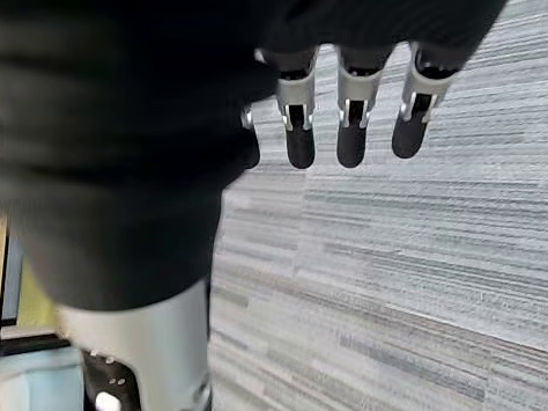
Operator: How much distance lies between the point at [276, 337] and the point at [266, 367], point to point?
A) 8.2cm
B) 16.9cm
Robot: A
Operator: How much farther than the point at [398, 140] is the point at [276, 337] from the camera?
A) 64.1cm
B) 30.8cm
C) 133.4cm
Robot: A
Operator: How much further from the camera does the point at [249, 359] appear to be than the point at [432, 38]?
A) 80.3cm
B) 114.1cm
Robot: A
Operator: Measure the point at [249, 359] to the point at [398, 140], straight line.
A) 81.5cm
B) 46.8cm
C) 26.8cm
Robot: A
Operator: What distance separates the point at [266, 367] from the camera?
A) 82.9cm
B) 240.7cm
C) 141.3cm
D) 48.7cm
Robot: A
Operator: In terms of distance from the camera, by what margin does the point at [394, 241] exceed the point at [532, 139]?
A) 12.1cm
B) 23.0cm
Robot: A
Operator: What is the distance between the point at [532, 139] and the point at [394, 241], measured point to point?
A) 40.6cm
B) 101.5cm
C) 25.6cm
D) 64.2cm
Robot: C
